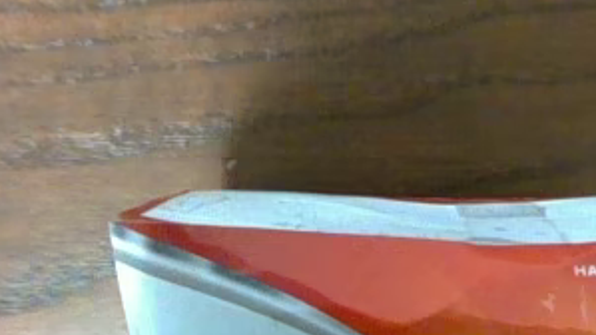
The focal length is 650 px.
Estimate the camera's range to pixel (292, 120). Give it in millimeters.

roughly 117 mm

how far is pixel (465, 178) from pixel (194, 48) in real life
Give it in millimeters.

roughly 52 mm

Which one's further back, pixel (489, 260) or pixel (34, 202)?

pixel (34, 202)

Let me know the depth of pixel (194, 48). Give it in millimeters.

roughly 118 mm

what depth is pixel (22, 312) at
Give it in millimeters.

roughly 122 mm

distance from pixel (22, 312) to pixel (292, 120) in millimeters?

roughly 59 mm

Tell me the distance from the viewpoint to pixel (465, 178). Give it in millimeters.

roughly 113 mm

